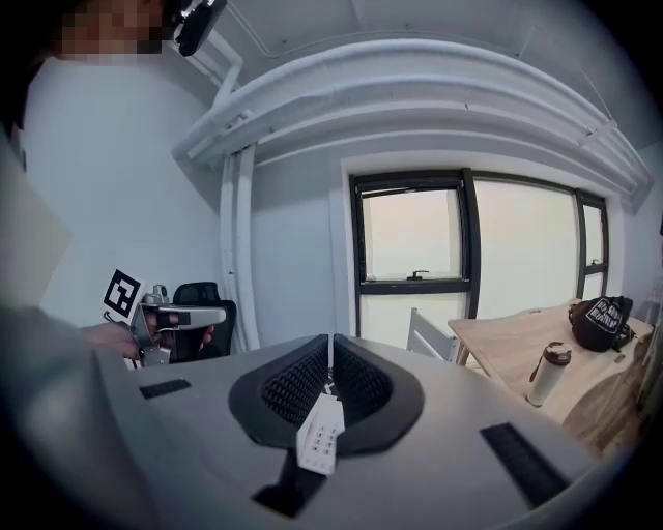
From the viewpoint of this photo, the spot at <401, 314> is 46.4 in away.
Of the spot at <258, 305> and the spot at <239, 331>, the one nearer the lens is the spot at <239, 331>.
The picture puts the spot at <427, 136> at a depth of 29.1 in.
